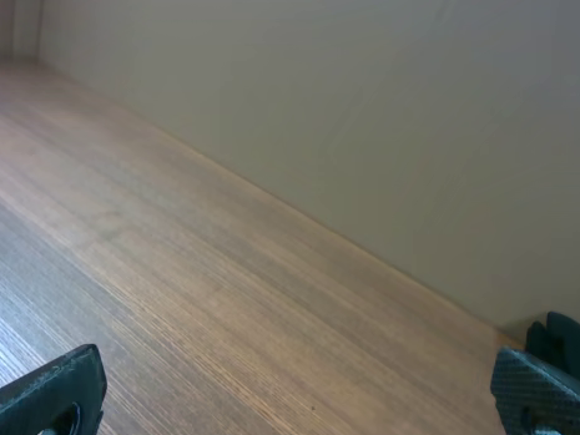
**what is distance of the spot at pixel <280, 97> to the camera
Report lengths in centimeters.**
Along the camera's viewing axis, the spot at pixel <280, 97> is 66.4 cm out.

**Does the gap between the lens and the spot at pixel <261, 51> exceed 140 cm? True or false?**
false

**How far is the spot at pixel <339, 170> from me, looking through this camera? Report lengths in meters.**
From the viewpoint of this photo, the spot at pixel <339, 170> is 0.642 m away.

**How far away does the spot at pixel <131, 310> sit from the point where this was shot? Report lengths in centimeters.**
Relative to the camera, the spot at pixel <131, 310> sits at a depth of 35.9 cm.

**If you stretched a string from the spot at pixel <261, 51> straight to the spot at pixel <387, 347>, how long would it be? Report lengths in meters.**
The distance separating the spot at pixel <261, 51> and the spot at pixel <387, 347> is roughly 0.493 m.

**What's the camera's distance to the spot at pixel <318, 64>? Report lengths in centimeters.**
The spot at pixel <318, 64> sits 61.8 cm from the camera.

